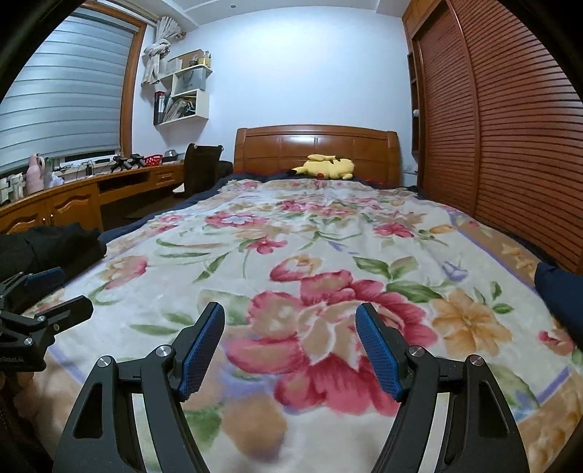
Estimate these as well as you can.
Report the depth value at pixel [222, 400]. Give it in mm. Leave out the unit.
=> 159
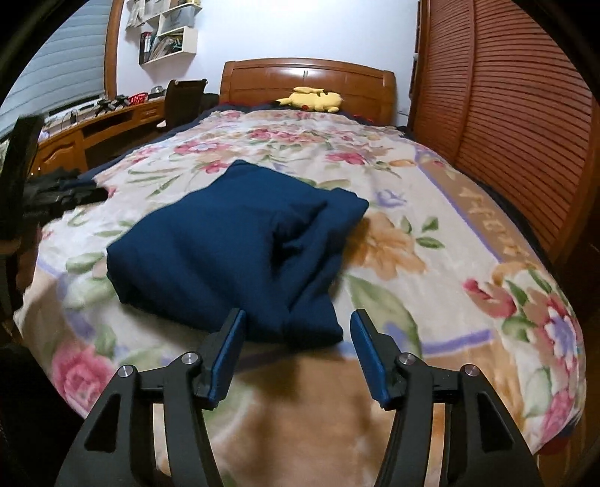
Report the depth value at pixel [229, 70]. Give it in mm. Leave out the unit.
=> 1437
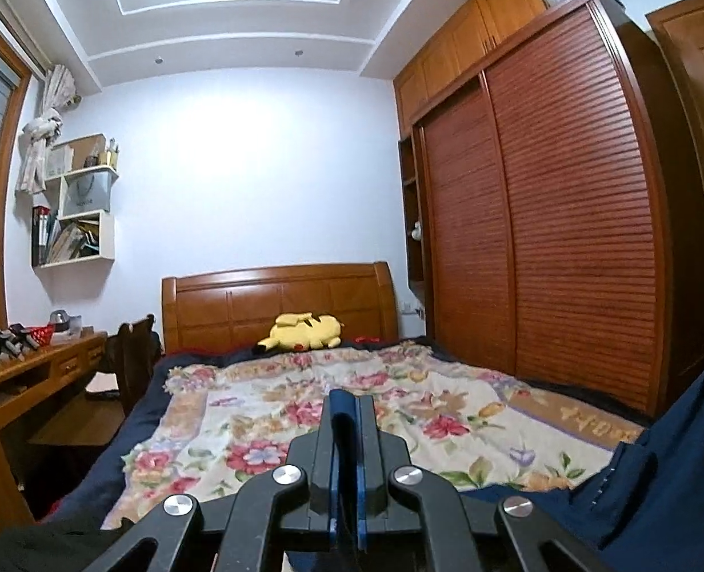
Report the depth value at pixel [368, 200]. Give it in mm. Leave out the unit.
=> 2316
